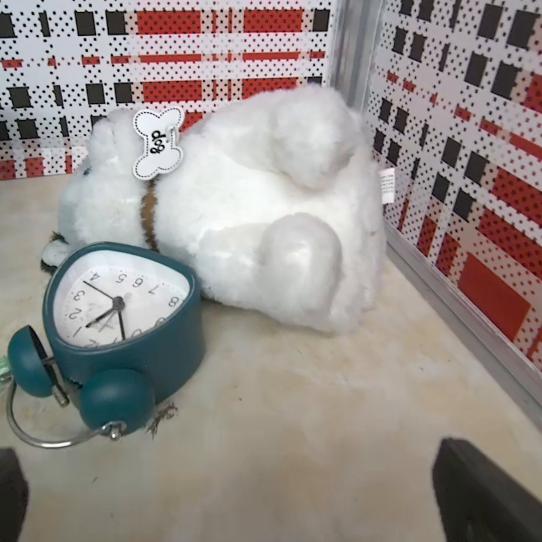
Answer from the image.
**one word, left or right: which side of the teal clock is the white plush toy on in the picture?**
Right.

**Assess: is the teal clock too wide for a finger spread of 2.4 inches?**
Yes.

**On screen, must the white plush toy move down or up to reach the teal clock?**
Down.

